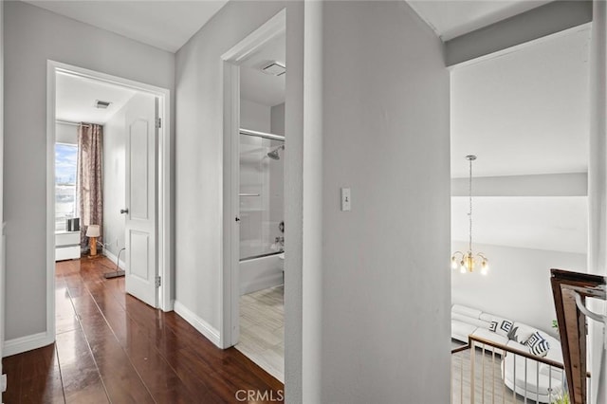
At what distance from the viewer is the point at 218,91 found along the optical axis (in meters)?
2.35

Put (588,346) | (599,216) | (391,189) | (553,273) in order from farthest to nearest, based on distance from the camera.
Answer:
(588,346), (391,189), (599,216), (553,273)

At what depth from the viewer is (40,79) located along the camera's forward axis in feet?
7.48

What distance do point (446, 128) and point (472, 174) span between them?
3.80m

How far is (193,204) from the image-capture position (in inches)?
104

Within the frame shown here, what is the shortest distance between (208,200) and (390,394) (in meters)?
1.83

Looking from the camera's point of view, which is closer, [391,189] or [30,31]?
[391,189]

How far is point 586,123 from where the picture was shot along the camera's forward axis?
288 cm

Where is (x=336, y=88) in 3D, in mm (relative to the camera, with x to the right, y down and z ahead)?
(150, -519, 1372)

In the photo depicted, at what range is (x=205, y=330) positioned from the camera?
2.44 metres

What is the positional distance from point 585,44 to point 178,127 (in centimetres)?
313

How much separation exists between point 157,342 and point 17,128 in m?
1.89

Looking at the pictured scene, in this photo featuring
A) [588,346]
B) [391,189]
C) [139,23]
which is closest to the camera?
[391,189]

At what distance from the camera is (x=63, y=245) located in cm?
513

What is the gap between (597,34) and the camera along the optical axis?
4.07 ft

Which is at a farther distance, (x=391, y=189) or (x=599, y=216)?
(x=391, y=189)

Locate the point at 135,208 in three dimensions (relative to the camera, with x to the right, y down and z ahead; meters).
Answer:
(-1.86, 0.07, 3.30)

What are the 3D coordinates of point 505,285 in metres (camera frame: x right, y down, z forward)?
(4.45, 1.85, 6.61)

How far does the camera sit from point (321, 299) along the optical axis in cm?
132

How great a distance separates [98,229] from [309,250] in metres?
5.70

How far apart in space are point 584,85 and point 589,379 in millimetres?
2056

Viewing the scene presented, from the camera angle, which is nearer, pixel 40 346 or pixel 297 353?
pixel 297 353

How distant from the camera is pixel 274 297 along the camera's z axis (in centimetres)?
355
